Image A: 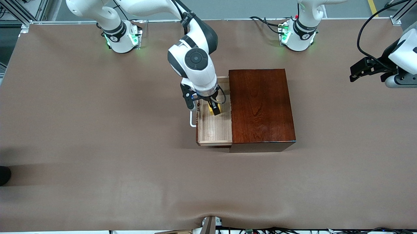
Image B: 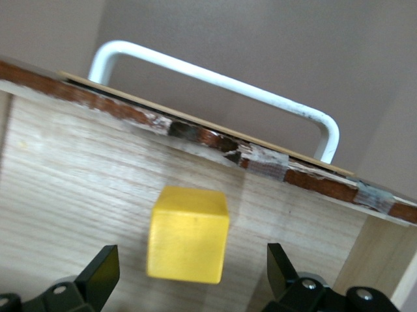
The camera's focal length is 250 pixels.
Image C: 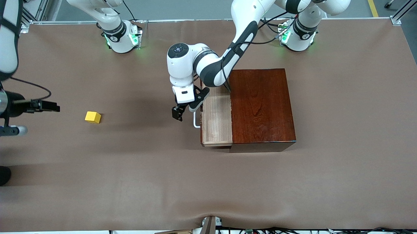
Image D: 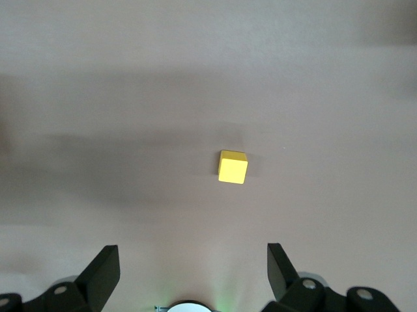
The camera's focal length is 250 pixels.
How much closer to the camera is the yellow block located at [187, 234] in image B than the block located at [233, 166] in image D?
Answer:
33.1 cm
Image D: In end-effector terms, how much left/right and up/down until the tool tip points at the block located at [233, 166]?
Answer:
5.8 cm to the right, 0.3 cm up
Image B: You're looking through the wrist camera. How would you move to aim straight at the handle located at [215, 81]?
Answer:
1.4 cm to the right, 10.7 cm up
